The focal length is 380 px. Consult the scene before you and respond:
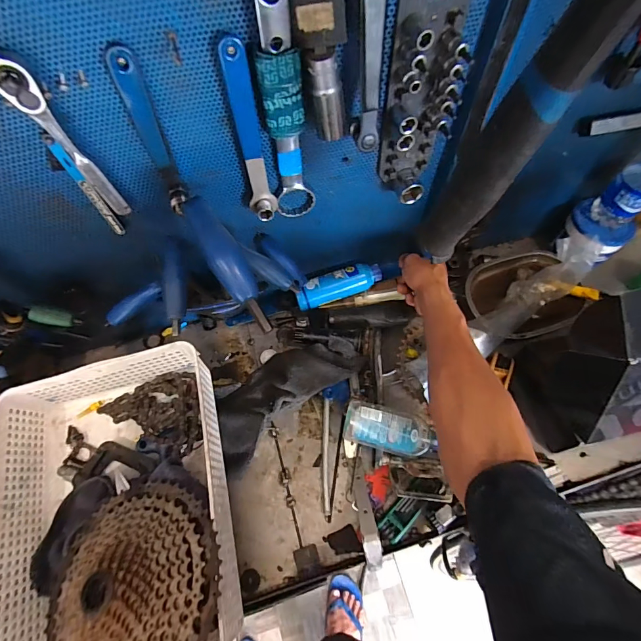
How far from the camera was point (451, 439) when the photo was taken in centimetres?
39.0

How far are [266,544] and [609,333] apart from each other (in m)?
0.505

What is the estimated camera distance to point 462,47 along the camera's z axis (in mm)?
357

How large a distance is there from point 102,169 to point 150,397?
289 millimetres

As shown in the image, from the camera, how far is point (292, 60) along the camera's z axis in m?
0.330

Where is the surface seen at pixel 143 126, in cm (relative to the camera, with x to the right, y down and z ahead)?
(-17.0, -18.6, 36.9)

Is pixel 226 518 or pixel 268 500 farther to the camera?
pixel 268 500

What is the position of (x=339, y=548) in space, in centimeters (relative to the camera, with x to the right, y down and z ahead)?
(2.6, 31.2, 52.4)

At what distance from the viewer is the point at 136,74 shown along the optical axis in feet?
1.072

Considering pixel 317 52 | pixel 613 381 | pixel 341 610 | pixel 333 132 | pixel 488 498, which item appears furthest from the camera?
pixel 341 610

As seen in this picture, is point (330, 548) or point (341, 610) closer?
point (330, 548)

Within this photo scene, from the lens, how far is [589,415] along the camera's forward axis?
0.483 metres

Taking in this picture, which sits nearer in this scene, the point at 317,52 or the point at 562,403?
the point at 317,52

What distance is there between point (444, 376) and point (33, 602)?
51.9 centimetres

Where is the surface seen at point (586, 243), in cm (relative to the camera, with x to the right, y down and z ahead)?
(43.9, -12.7, 63.4)

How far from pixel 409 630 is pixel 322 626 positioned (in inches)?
9.99

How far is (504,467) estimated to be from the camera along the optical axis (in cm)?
32.8

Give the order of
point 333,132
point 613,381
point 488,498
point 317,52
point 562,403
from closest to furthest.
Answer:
1. point 488,498
2. point 317,52
3. point 333,132
4. point 613,381
5. point 562,403

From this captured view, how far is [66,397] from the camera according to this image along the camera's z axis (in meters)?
0.506

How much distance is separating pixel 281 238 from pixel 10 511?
458mm

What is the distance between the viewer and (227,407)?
592mm

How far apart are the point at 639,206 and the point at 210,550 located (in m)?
0.757

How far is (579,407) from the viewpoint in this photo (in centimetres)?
49.5
